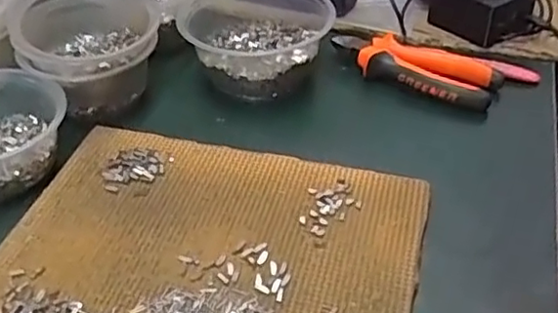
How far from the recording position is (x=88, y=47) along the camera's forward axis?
557 millimetres

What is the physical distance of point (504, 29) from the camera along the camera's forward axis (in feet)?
1.954

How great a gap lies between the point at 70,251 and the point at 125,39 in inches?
8.41

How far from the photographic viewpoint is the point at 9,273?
1.310 feet

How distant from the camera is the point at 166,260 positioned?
16.04 inches

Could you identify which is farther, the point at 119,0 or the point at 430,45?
the point at 430,45

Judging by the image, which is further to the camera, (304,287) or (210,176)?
(210,176)

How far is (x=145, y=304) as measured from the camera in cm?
38.2

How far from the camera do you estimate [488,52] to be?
59.8cm

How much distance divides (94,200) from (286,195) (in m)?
0.137

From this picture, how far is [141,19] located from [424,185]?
10.87 inches

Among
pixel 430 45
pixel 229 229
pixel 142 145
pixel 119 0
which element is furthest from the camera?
pixel 430 45

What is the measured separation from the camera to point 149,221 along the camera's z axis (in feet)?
1.432

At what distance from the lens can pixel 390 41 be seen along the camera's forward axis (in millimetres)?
579

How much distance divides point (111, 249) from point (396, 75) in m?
0.296

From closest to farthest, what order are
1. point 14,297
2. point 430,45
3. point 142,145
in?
point 14,297
point 142,145
point 430,45

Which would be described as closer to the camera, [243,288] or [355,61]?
[243,288]

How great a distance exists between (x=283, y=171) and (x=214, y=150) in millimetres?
61

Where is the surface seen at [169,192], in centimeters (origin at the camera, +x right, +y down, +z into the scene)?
(-7.9, 2.6, 45.8)

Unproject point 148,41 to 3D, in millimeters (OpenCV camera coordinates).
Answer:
(-107, -95, 516)

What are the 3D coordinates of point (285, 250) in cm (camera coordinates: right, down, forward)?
(0.4, 6.1, 41.3)

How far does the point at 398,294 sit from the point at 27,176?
270mm

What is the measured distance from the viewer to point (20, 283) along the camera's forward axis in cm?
39.2
